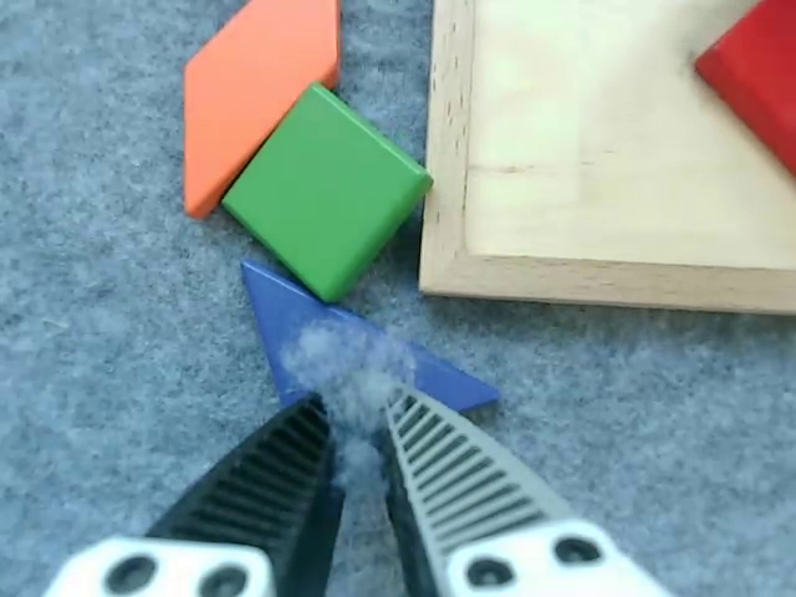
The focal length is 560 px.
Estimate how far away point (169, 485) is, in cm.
12.9
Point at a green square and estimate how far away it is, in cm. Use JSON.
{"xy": [326, 187], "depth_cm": 11.9}
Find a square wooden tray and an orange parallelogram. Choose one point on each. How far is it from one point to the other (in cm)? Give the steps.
Square wooden tray: pixel (448, 187), depth ≈ 12.8 cm
Orange parallelogram: pixel (255, 93), depth ≈ 12.6 cm
Gap across the image ≈ 4.8 cm
Depth gap = 12.8 - 12.6 = 0.2 cm
Straight-line distance = sqrt(gap across the image^2 + depth gap^2) = sqrt(4.8^2 + 0.2^2) = 4.8 cm
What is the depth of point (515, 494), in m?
0.081
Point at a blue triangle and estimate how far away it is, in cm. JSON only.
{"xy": [362, 355], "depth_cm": 12.0}
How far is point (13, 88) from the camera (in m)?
0.137
